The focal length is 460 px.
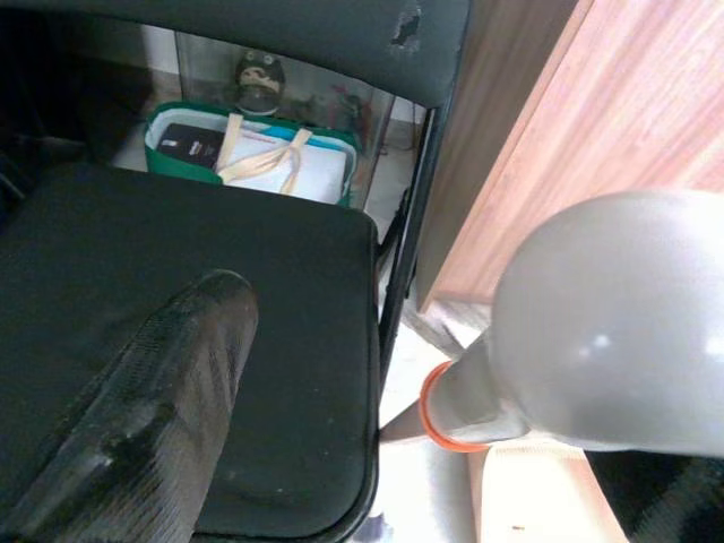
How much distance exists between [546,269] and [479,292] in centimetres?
94.3

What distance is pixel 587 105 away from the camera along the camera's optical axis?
61.4 cm

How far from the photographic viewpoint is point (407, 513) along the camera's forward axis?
75.9 cm

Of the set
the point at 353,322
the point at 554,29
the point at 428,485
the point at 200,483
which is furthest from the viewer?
the point at 428,485

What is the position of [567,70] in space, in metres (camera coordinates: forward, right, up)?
(0.575, 0.247, 0.250)

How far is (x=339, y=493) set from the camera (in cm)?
36.2

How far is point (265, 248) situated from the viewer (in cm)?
51.0

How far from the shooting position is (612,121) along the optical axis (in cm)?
63.2

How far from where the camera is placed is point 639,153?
0.67 meters

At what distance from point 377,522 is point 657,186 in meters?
0.69

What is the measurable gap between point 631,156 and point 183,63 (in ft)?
2.66

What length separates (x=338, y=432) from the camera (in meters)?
0.39

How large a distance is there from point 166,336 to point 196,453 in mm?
18

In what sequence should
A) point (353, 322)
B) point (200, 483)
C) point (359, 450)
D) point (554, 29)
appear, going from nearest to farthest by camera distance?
point (200, 483) < point (359, 450) < point (353, 322) < point (554, 29)

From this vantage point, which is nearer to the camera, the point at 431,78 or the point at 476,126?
the point at 431,78

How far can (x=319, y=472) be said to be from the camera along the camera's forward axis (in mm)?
368

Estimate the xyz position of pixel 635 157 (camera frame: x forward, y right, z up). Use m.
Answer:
(0.680, 0.392, 0.168)

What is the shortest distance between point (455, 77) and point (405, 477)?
2.142 feet

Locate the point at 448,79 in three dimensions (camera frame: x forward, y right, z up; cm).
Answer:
(40.0, 6.9, 16.6)

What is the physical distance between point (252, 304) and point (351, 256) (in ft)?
1.40

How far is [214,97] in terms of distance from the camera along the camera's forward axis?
0.95m

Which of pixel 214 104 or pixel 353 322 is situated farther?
pixel 214 104

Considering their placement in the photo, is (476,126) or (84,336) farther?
(476,126)
